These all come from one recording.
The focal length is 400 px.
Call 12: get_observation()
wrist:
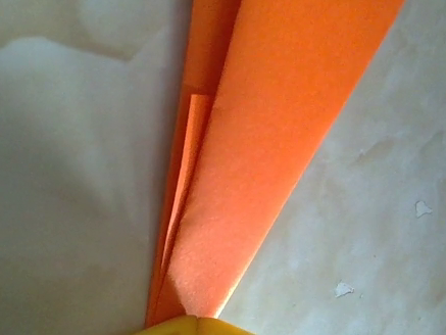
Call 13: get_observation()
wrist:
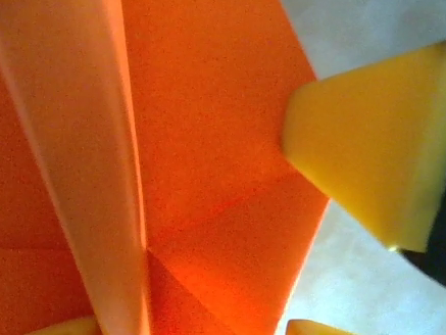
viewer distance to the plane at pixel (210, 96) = 10 cm.
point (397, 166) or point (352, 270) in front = Point (397, 166).
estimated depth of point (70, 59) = 6 cm.
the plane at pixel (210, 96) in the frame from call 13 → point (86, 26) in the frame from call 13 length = 4 cm.
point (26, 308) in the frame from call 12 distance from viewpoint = 7 cm.
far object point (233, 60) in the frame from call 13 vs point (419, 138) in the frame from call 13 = Point (233, 60) in the frame from call 13.
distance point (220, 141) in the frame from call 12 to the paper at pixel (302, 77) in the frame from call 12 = 3 cm.
